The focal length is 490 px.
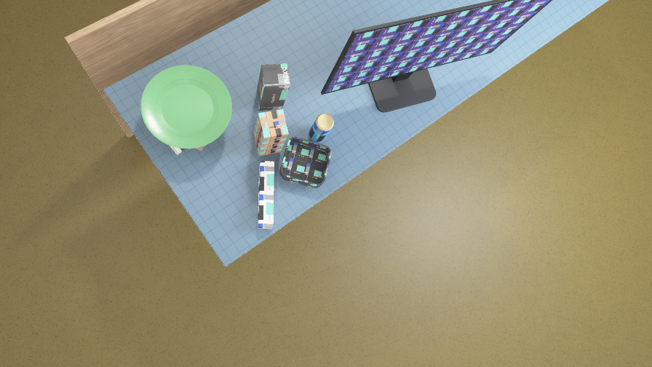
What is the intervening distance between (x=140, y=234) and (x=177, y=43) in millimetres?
851

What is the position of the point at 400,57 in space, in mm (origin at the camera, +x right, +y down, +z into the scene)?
(209, -353, 1373)

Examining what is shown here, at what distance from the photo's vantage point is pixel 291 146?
4.945 ft

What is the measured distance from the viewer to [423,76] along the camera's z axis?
5.395 ft

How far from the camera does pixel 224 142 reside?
4.822 feet

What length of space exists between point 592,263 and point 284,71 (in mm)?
1999

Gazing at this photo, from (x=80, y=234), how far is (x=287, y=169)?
1.08 m

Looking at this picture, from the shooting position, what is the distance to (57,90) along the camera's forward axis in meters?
2.12

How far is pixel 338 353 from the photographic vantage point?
214.3 cm

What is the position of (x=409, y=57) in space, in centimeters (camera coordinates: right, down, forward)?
(23.7, -35.9, 139.2)

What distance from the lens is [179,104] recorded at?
1.38 m

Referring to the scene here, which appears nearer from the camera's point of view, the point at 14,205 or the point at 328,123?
the point at 328,123

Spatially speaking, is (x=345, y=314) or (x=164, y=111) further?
(x=345, y=314)

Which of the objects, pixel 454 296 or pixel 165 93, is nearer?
pixel 165 93

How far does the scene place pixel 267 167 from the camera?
4.733ft

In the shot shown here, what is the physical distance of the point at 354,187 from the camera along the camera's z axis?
2310mm

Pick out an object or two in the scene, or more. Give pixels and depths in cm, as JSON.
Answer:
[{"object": "box", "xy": [265, 194], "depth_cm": 142.6}, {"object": "plate", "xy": [186, 106], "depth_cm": 137.9}, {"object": "monitor", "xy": [423, 49], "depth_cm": 136.6}]

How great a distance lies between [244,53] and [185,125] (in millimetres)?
329
